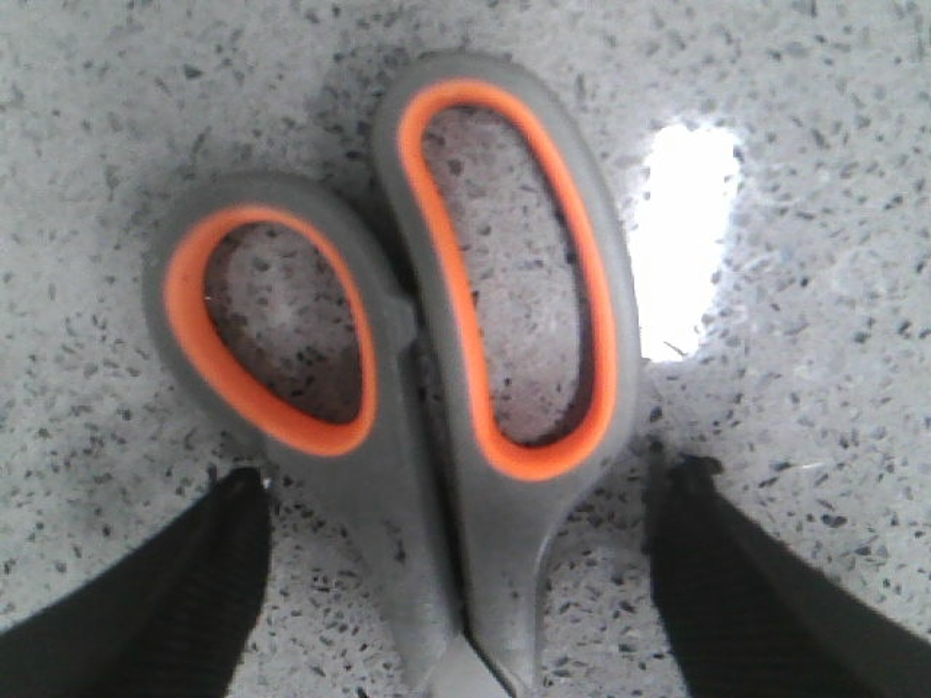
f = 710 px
What do the fingertips have to move, sideways, up/down and forward/back, to reach the scissors seen at (501, 530) (cm)? Reply in plain English. -> 0.6 centimetres right, 0.1 centimetres down and 0.0 centimetres back in the gripper frame.
